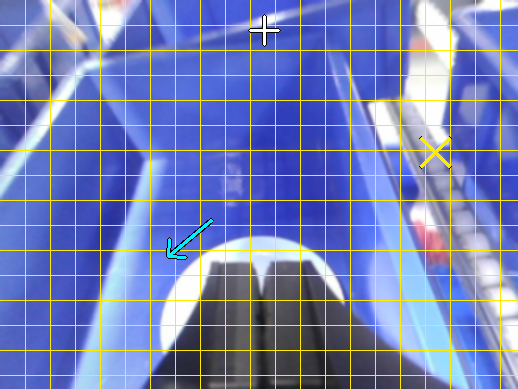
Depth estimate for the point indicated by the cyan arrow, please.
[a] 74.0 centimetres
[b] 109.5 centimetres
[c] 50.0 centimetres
[c]
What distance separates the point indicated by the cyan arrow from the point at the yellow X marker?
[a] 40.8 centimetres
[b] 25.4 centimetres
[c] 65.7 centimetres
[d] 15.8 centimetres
[a]
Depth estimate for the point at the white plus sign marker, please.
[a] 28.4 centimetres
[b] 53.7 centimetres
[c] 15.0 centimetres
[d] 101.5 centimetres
[b]
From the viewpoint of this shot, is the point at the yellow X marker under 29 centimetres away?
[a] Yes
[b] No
[b]
